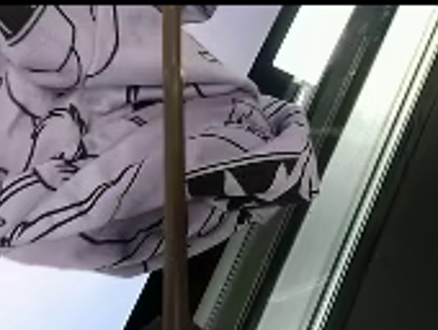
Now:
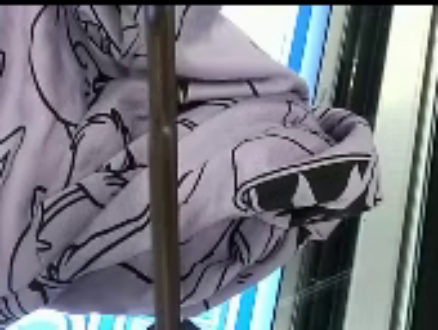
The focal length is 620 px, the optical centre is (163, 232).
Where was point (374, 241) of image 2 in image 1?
[313, 233]
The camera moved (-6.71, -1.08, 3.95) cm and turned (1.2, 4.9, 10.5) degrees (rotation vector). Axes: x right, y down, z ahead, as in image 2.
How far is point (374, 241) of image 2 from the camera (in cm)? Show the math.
Same point in image 1: (313, 233)
Lens distortion: small
Without the rotation = (313, 233) rotated by (-1.2, -4.9, -10.5) degrees = (257, 224)
Disparity in x = 257 - 374 = -117 px
Pixels from centre = 257 - 163 = 94 px
Depth = (focal length * move right - pixels from centre * move ahead) / disparity = (620 * (-6.71) - 94 * 3.95) / (-117) = (-4160.2 - 371.3) / (-117) = -4531.5 / (-117) = 38.7 cm
